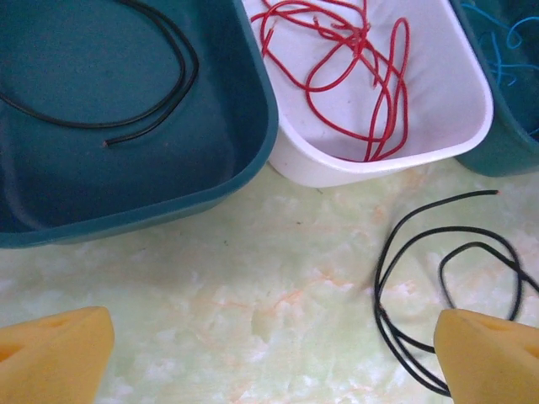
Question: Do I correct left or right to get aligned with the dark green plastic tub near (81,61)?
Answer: left

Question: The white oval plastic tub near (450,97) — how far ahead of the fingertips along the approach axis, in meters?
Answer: 0.188

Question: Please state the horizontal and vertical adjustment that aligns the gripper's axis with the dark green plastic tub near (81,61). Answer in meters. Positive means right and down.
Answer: (-0.132, -0.047)

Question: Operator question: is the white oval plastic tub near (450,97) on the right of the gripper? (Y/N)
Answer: Y.

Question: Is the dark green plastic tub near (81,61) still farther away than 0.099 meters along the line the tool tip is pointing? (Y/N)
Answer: Y.

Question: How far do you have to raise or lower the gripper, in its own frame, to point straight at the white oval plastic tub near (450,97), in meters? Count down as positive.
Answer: -0.021

